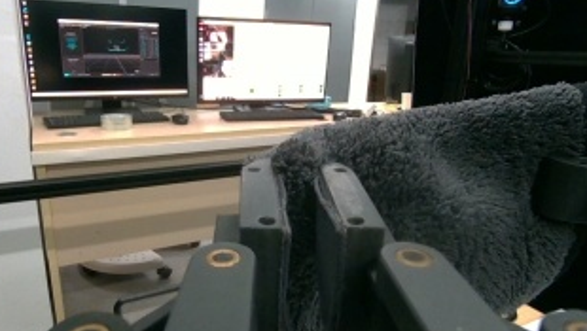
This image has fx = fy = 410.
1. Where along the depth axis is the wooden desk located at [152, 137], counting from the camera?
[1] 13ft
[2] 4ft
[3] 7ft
[2]
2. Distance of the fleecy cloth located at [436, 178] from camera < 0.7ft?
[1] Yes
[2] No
[1]
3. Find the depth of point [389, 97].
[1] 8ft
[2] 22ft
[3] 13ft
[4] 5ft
[1]
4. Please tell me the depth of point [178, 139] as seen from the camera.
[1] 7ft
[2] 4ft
[2]
